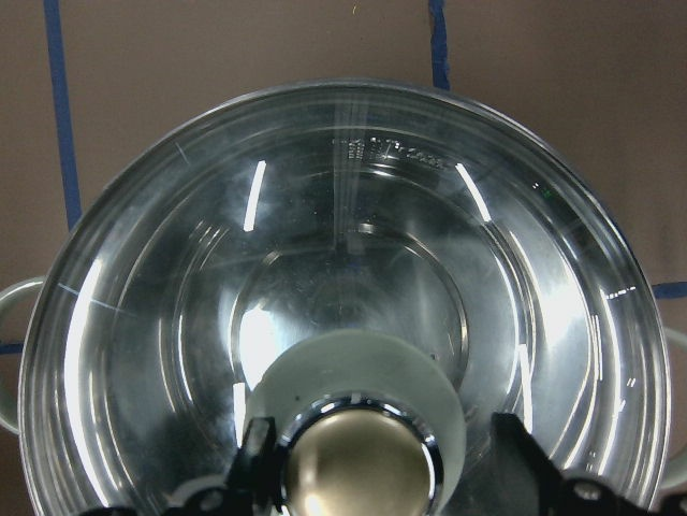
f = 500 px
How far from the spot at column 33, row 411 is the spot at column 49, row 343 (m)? Estimated: 0.025 m.
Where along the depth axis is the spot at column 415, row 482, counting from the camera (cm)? About 12.4 cm.
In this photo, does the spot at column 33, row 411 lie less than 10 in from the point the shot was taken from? yes
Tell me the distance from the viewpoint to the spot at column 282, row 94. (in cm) That's 18.4 cm.
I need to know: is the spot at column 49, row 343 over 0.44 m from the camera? no
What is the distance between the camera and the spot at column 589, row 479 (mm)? 109 mm.
